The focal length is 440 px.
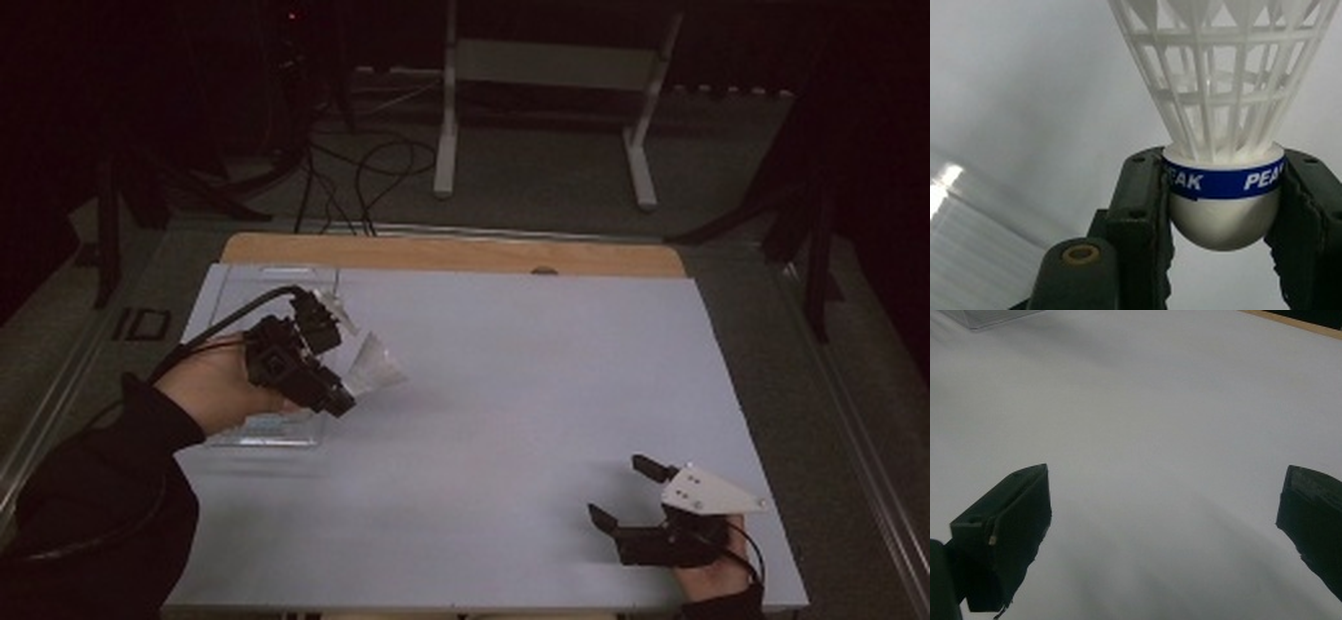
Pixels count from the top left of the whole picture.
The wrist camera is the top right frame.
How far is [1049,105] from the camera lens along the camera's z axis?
10.38 inches

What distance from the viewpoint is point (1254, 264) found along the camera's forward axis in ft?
0.84

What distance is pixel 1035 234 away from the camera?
25.8 centimetres

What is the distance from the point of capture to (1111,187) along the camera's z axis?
0.26 m

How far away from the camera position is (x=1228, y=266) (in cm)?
25.5

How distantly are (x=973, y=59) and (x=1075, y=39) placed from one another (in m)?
0.06

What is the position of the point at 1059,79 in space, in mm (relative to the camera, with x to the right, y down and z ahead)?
(-44, -44, 265)

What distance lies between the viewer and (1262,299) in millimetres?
254

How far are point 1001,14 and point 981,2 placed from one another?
1.3 centimetres

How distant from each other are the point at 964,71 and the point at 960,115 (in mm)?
26

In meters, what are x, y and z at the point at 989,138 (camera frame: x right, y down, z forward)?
(-0.084, -0.010, 0.263)

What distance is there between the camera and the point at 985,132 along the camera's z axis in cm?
26.3

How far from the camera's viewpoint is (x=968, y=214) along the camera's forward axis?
0.26m

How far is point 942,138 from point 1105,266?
8.80 inches
